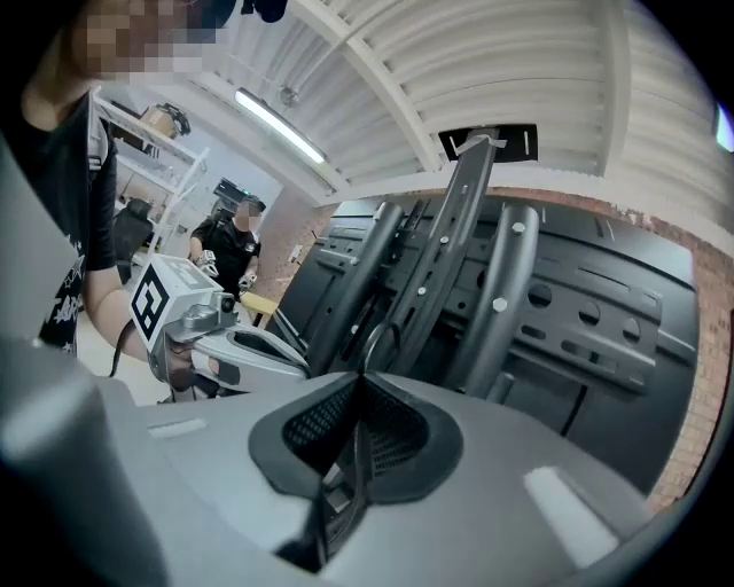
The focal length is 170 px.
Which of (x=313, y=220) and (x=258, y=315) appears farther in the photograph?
(x=313, y=220)

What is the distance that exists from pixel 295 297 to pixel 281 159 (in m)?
2.57

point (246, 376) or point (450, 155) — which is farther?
point (450, 155)

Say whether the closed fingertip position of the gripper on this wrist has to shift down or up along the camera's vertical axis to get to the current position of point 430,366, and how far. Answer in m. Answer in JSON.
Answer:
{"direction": "down", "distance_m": 0.057}

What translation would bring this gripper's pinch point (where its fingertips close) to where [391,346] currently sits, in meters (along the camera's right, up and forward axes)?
(0.045, -0.030, 0.128)

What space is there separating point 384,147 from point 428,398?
2.12 meters

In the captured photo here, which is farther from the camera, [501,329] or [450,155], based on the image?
[450,155]

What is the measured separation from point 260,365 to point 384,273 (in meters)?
0.23

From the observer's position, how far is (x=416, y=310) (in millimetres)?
234

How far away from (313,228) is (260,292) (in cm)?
152.9

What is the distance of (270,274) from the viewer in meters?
2.92

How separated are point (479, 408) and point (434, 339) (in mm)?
184

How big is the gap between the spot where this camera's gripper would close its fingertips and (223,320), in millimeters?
145

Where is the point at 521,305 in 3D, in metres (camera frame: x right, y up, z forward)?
(0.149, -0.016, 0.131)

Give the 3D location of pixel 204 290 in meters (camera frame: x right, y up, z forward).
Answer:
(-0.170, -0.002, 0.145)

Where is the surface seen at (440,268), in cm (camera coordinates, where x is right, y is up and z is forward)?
(10.9, 2.8, 23.4)

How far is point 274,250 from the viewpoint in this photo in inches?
127.32

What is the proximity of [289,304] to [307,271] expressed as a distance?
14.3 centimetres

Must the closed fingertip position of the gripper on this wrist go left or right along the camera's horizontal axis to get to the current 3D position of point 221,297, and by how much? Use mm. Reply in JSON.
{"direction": "left", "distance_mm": 139}

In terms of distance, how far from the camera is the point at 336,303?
0.901 feet

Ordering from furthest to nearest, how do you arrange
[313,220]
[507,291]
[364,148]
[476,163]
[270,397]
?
[313,220] > [364,148] > [476,163] > [507,291] > [270,397]

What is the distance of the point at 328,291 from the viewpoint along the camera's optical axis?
1.656 feet

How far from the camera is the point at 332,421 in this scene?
0.07 metres

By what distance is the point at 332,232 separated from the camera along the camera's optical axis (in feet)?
1.56

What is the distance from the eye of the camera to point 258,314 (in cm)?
185.6

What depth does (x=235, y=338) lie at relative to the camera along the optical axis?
141 mm

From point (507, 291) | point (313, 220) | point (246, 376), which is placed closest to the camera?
point (246, 376)
